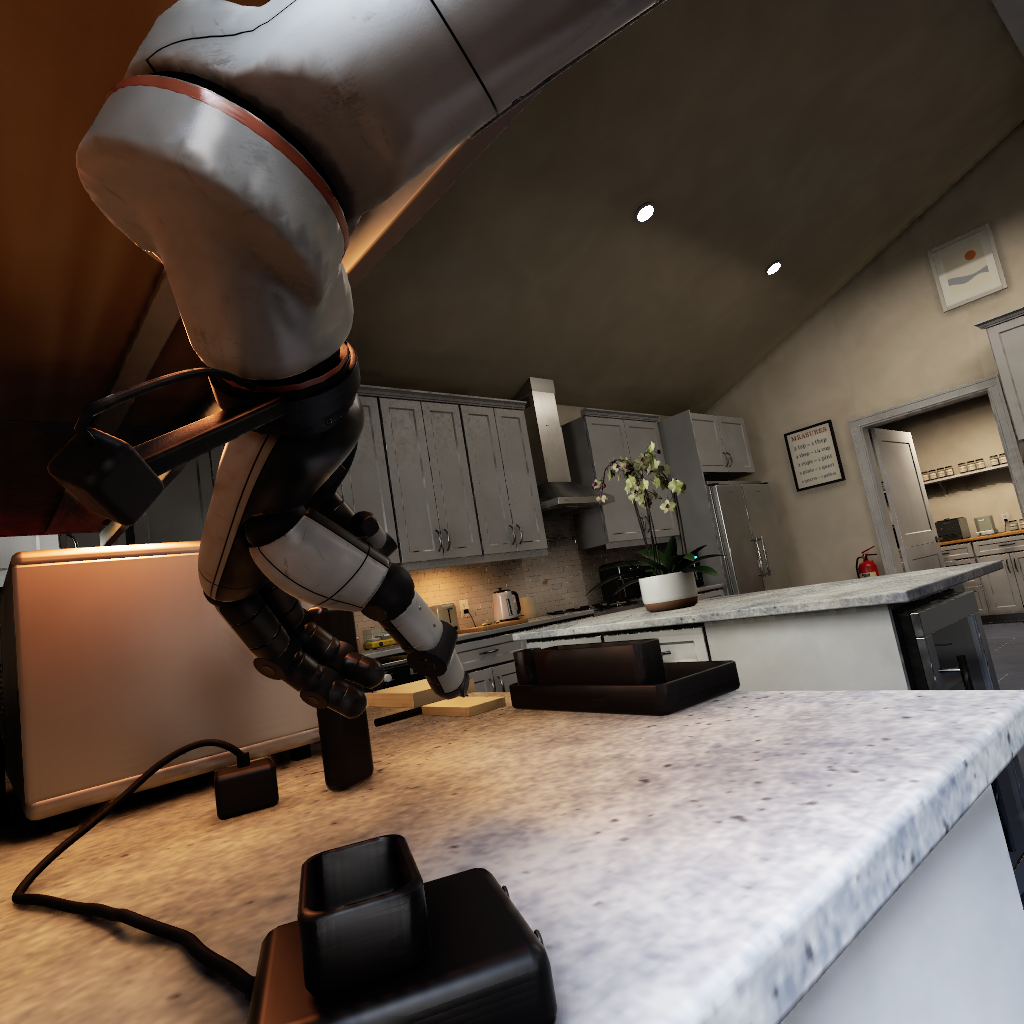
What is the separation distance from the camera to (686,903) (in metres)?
0.257

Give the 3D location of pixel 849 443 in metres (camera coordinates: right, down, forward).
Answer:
(2.972, -0.603, 5.650)

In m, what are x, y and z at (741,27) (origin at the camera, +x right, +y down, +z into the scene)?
(1.125, -2.376, 3.147)

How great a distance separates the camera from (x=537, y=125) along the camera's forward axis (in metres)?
3.159

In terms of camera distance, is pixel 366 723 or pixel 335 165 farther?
pixel 366 723

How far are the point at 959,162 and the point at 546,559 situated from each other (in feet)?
14.032

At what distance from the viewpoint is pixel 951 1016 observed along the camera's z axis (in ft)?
1.173

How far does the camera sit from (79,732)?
0.564m

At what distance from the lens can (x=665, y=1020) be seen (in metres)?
0.192

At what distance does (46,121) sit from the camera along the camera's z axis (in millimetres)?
385

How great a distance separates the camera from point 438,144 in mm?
209

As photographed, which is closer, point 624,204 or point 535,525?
point 624,204

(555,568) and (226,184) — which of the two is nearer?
(226,184)

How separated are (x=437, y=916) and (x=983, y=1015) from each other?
0.380 metres

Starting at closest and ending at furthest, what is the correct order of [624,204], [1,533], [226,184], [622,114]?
[226,184] < [1,533] < [622,114] < [624,204]

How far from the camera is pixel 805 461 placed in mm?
5938

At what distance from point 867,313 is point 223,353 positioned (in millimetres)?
6342

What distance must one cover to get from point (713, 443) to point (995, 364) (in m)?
2.108

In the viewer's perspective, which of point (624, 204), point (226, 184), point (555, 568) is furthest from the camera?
point (555, 568)

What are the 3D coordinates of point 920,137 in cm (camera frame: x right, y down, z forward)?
(278.1, -255.0, 437.0)

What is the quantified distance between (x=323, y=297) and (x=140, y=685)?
0.509m

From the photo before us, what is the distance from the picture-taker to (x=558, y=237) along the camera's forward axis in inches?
151.07

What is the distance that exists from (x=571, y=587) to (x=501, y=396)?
1.596m
